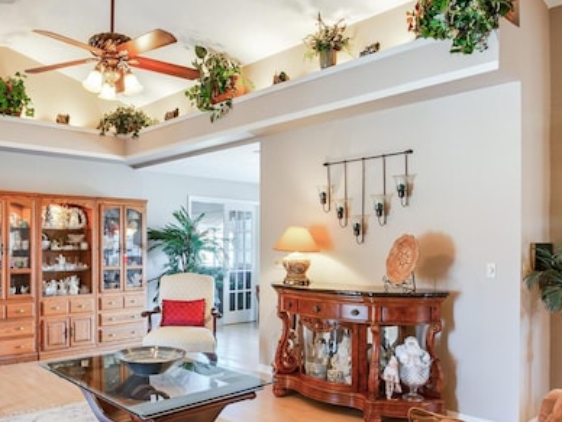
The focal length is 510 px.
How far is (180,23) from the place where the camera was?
4902 millimetres

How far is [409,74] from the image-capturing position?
3.78 m

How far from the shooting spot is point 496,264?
3858 millimetres

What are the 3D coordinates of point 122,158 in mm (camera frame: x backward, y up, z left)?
(-6462, 674, 2061)

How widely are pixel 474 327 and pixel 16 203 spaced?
4720 millimetres

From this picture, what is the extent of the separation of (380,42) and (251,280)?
17.2 ft

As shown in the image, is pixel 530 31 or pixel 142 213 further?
pixel 142 213

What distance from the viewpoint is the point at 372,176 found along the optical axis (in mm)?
4516

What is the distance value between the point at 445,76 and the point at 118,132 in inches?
154

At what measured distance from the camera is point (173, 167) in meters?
7.02

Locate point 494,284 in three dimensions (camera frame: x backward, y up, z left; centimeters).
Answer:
(-386, -54, -150)

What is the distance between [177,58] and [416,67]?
9.02 ft

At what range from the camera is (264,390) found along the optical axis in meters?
4.57

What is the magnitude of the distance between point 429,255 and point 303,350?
1289mm

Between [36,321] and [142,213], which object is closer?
[36,321]

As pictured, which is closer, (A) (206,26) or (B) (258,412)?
(B) (258,412)

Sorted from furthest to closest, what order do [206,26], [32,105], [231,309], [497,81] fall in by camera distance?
[231,309], [32,105], [206,26], [497,81]

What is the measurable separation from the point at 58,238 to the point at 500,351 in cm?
485

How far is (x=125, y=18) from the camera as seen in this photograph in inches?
196

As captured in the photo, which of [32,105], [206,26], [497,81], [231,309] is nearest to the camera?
[497,81]

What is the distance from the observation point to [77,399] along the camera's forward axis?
4033 mm

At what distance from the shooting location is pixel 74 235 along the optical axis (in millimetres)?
6116

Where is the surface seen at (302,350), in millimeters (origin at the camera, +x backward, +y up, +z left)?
(-4402, -1205, -170)
